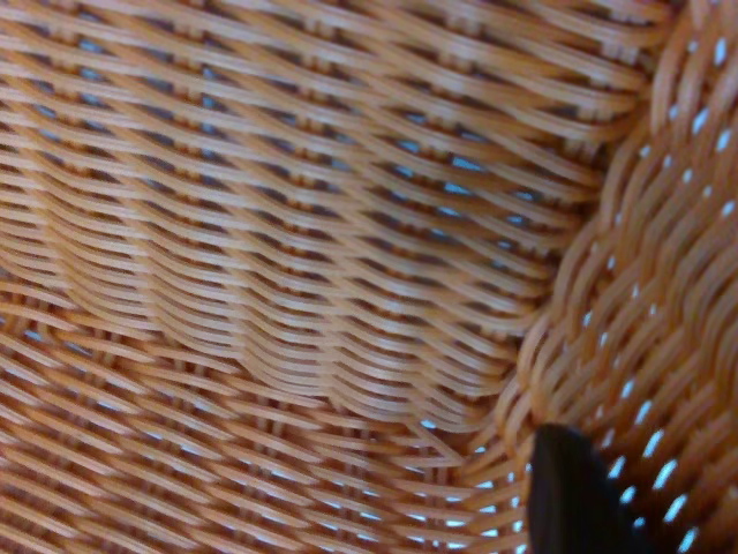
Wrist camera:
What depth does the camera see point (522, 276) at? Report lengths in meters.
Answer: 0.16 meters
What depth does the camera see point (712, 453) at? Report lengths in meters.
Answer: 0.10 meters
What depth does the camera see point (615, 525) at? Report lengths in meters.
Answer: 0.09 meters
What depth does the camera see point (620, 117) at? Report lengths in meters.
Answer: 0.13 meters
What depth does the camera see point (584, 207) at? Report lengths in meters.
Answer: 0.14 meters
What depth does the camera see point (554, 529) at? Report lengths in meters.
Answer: 0.09 meters
